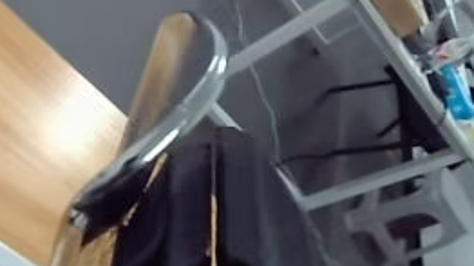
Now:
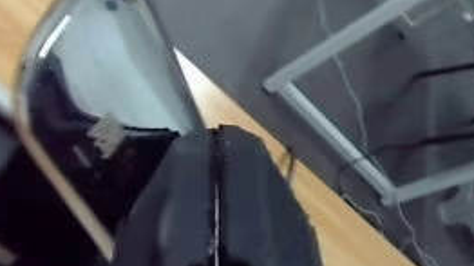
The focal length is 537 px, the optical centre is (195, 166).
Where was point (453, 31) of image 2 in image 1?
[364, 50]
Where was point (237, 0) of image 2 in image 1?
[156, 7]
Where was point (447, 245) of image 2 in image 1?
[352, 251]
